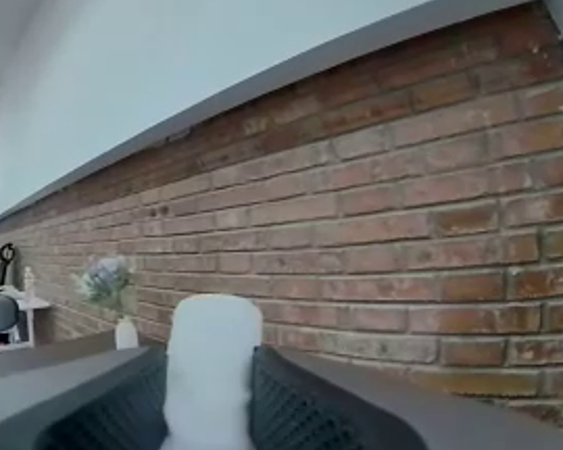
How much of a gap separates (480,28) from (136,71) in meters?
0.904

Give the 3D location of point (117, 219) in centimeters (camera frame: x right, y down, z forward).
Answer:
(-64.8, -1.2, 114.0)

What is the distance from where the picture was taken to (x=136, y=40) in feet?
2.774

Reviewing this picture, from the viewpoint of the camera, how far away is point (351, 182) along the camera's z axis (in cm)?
64.7

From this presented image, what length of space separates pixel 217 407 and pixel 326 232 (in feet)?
1.933

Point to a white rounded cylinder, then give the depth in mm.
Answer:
(213, 407), 104 mm

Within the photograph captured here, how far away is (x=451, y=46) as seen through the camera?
0.523 meters

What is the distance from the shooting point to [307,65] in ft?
1.939

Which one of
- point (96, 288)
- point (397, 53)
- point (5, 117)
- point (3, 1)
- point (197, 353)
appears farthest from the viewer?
point (5, 117)

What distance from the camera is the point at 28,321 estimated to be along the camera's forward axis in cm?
144.2

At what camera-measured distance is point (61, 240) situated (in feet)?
4.960

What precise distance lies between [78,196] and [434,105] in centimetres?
154.9

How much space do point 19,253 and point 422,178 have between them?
2957 millimetres

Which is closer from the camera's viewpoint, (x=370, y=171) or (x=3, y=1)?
(x=370, y=171)

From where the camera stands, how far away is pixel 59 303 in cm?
153.8

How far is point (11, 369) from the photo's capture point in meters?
0.629

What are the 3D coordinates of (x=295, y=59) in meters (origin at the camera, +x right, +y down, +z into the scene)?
(0.036, -0.316, 0.562)

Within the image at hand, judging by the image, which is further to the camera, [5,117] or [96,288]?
[5,117]
